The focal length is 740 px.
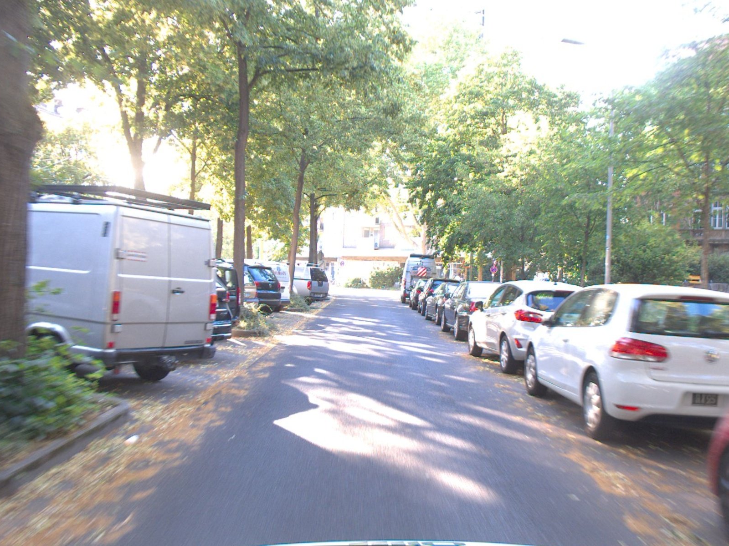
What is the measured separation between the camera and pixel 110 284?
7982 millimetres

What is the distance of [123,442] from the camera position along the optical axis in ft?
21.0

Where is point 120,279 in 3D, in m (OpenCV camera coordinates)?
(-2.68, 0.07, 8.10)

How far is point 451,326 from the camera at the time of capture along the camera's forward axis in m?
20.5

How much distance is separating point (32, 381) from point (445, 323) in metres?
15.5

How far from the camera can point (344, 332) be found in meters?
18.6

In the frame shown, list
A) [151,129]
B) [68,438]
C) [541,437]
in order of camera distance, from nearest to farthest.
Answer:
[68,438]
[541,437]
[151,129]

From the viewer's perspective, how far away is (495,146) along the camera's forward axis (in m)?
35.9

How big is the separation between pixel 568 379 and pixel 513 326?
3721 millimetres

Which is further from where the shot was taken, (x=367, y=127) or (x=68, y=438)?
(x=367, y=127)

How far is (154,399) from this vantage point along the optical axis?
8377 mm

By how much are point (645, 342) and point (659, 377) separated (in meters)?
0.33

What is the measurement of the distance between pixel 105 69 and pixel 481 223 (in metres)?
23.8

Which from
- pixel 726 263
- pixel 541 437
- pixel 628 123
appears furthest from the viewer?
pixel 726 263

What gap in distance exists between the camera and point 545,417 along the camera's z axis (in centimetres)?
809

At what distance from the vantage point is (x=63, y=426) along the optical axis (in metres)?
6.00

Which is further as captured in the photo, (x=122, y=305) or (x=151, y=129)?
(x=151, y=129)

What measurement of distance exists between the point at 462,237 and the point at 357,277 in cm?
4402

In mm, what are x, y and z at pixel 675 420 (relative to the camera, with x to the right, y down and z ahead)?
(2836, 1277, 6687)

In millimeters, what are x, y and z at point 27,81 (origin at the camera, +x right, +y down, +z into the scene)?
(-2697, -1463, 5894)

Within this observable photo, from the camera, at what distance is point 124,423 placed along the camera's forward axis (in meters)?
7.10

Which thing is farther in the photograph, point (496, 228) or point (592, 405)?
point (496, 228)

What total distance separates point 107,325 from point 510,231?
22.3m
